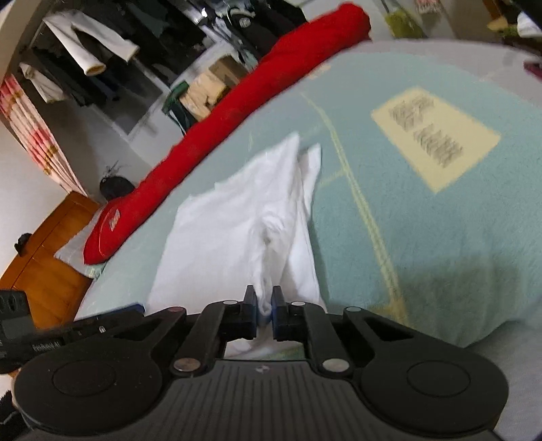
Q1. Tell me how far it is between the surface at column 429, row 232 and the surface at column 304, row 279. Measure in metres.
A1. The distance is about 0.083 metres.

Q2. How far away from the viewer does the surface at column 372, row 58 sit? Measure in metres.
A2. Somewhere near 0.390 metres.

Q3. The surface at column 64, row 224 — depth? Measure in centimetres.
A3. Maybe 137.5 centimetres.

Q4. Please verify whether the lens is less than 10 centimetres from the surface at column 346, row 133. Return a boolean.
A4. false

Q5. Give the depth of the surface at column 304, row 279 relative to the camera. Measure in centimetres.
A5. That's 15.2 centimetres.

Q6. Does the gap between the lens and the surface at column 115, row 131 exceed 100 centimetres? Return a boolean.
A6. true

